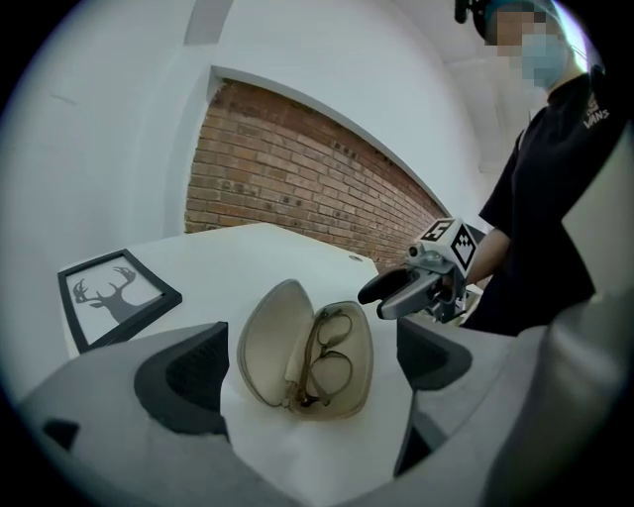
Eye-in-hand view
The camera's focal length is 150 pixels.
Which is the more faraway one, pixel [207, 151] or pixel [229, 235]? Pixel [207, 151].
How far off is pixel [400, 196] from whoever took this picture? About 48.1 inches.
For this image, determine the depth of pixel [184, 214]. About 23.0 inches.
What's the z-distance of pixel [327, 232] from the camera? About 39.7 inches.
